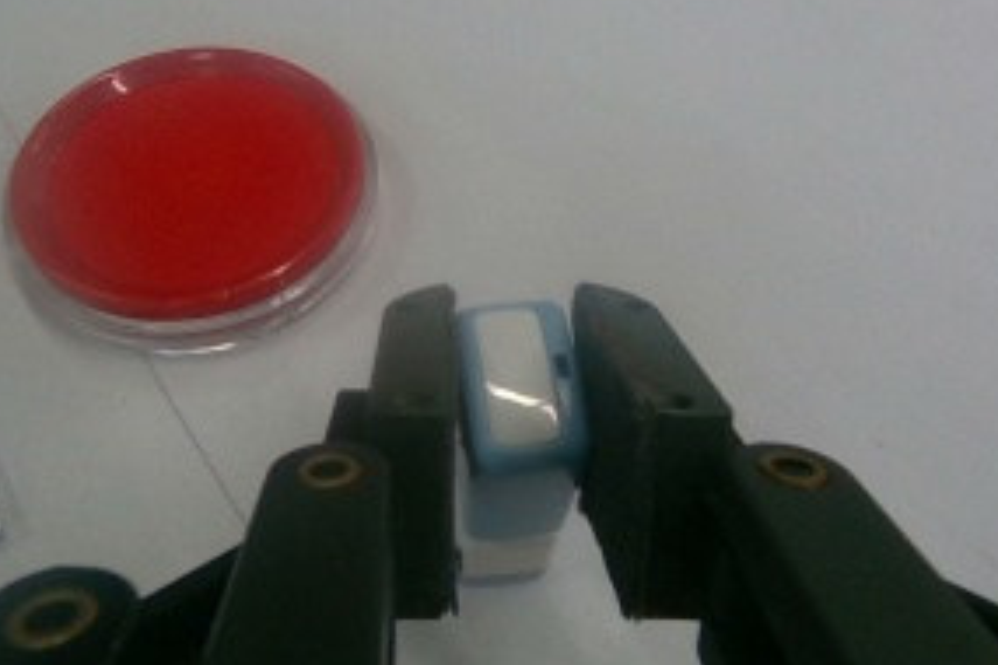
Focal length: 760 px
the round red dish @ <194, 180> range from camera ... 167 mm.
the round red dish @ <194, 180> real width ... 76 mm.
